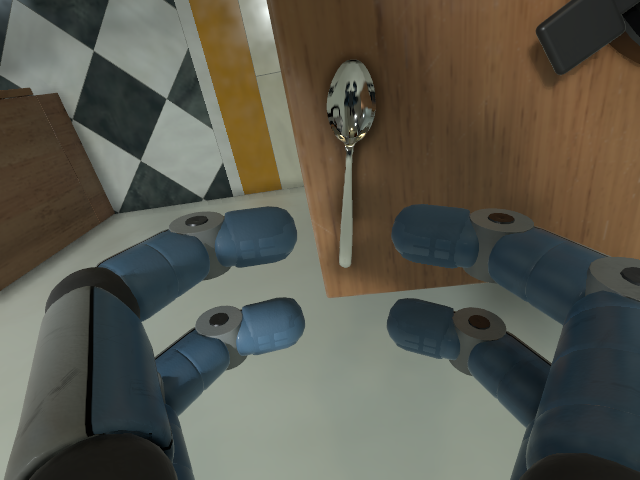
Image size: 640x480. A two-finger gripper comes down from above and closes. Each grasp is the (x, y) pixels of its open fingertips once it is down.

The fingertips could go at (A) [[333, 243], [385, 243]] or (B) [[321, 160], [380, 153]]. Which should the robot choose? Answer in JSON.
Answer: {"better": "B", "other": "slips"}

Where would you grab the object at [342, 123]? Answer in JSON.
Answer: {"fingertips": [[327, 160], [369, 162]]}

